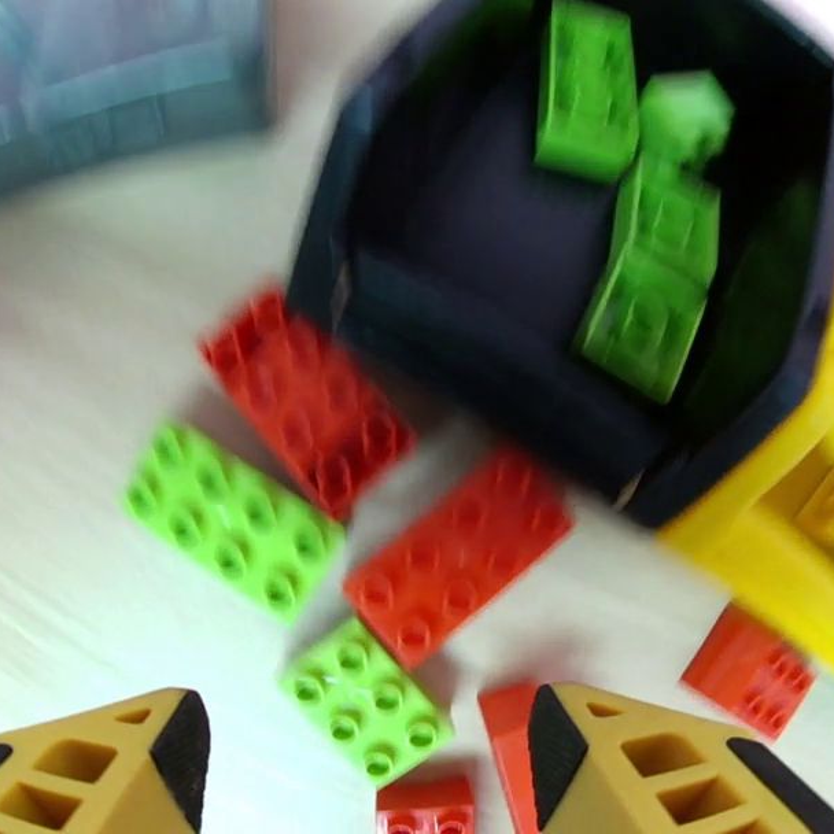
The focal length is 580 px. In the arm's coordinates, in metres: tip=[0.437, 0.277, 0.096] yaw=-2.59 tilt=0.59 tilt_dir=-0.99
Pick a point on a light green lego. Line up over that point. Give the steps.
Light green lego: pixel (248, 531)
Where the gripper would land: (374, 634)
Error right in the picture: about -0.035 m
Error up in the picture: about 0.030 m
Picture right, in the arm's axes = (cos(yaw), sin(yaw)) = (cos(-2.59), sin(-2.59)) = (-0.852, -0.524)
Picture up, in the arm's axes = (-sin(yaw), cos(yaw)) = (0.524, -0.852)
Move = error right * picture right + error up * picture up = -0.035 * (-0.852, -0.524) + 0.030 * (0.524, -0.852) = (0.046, -0.007) m
Goal = tip + move = (0.437, 0.277) + (0.046, -0.007) = (0.483, 0.270) m
Distance to move = sqrt(0.046^2 + (-0.007)^2) = 0.047 m
Lined up already (within 0.02 m)? 0.047 >= 0.02, so no
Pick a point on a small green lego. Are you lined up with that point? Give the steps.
Small green lego: pixel (589, 125)
Where the gripper would land: (374, 634)
Error right in the picture: about 0.072 m
Error up in the picture: about 0.154 m
Picture right, in the arm's axes = (cos(yaw), sin(yaw)) = (cos(-2.59), sin(-2.59)) = (-0.852, -0.524)
Picture up, in the arm's axes = (-sin(yaw), cos(yaw)) = (0.524, -0.852)
Move = error right * picture right + error up * picture up = 0.072 * (-0.852, -0.524) + 0.154 * (0.524, -0.852) = (0.019, -0.169) m
Goal = tip + move = (0.437, 0.277) + (0.019, -0.169) = (0.456, 0.108) m
Distance to move = sqrt(0.019^2 + (-0.169)^2) = 0.170 m
Lined up (within 0.02 m)? 0.170 >= 0.02, so no
